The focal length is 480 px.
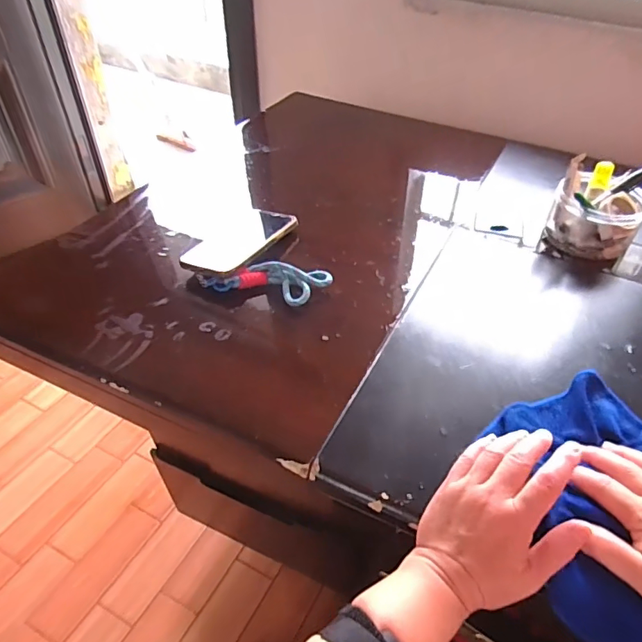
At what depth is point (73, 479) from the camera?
1197 millimetres

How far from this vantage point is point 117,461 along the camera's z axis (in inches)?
48.13

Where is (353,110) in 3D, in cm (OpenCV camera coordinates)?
(7.4, -44.8, 107.0)

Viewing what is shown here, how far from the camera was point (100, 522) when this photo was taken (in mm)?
1132

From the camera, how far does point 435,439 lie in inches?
17.22

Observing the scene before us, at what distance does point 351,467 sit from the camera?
1.349 feet

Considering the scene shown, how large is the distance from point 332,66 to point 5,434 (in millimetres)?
1256

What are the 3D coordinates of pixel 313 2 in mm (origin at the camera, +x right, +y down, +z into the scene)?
(-13, -712, 1146)

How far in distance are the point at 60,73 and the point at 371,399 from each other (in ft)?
6.086

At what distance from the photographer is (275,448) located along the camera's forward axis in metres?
0.435

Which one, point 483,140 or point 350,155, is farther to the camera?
point 350,155

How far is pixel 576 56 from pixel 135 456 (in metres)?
1.304

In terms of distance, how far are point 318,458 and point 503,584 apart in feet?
0.580

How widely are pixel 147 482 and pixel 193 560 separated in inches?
9.57

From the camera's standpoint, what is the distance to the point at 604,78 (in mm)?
908

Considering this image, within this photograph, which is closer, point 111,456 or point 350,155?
point 350,155

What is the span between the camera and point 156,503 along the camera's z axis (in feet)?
3.794

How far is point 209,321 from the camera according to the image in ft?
1.846

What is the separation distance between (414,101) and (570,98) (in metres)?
0.331

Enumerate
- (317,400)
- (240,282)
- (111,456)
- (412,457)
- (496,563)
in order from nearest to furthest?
(496,563), (412,457), (317,400), (240,282), (111,456)

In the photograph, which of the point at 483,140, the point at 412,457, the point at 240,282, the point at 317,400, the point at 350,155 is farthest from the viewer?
the point at 350,155

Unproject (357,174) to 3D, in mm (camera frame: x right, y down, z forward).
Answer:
(85, -327, 1116)

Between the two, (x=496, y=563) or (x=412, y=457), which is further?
(x=412, y=457)
